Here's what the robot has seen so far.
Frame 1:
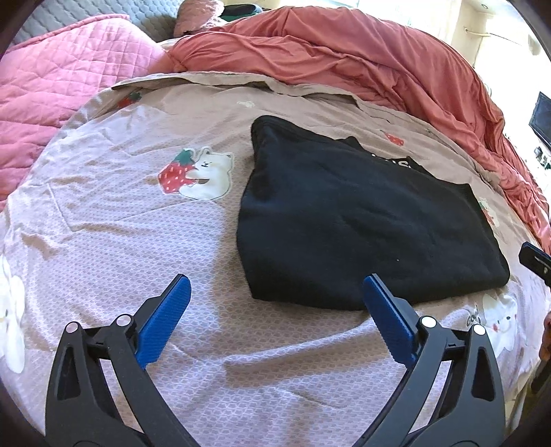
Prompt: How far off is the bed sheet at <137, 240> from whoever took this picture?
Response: About 14.9cm.

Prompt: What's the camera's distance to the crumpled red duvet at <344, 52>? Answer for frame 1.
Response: Somewhere near 42.9cm.

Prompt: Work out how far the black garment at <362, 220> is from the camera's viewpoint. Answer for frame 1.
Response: The depth is 16.9cm.

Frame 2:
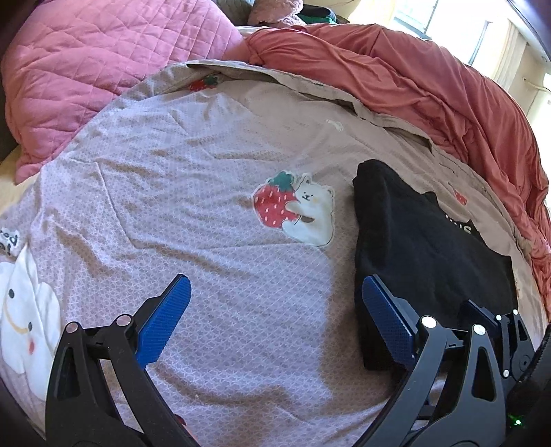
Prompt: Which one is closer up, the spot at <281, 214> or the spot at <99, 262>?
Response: Looks like the spot at <99, 262>.

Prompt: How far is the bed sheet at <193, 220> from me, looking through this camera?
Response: It's about 16.9cm away.

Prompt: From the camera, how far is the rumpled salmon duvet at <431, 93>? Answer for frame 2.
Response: 38.0cm from the camera.

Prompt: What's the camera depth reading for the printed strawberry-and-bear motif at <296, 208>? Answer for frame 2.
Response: 20.5cm from the camera.

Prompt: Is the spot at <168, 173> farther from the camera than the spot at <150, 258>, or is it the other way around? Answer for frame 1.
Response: The spot at <168, 173> is more distant.

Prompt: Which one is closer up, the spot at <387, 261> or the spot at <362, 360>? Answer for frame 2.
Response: The spot at <362, 360> is the nearer one.

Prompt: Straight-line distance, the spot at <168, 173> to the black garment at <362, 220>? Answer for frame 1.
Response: roughly 20.2cm

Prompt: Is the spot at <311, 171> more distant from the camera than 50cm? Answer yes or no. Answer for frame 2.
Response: No

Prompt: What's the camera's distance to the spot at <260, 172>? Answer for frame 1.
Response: Looks like 19.2cm.

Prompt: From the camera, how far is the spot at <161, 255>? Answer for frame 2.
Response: The spot at <161, 255> sits about 14.1cm away.

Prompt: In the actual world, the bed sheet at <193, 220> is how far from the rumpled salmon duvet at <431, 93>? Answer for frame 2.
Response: The distance is about 63.4cm.

